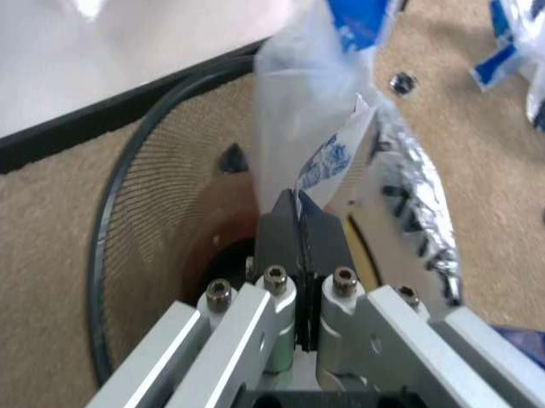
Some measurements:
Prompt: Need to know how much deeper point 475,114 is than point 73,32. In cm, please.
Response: My estimate is 23.0 centimeters.

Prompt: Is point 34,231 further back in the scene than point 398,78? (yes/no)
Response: no

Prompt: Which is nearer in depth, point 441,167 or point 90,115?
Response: Point 90,115, by the look of it.

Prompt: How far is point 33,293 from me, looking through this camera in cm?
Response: Approximately 38.3 centimeters.

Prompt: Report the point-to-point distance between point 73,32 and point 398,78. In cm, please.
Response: About 56.9 centimeters.

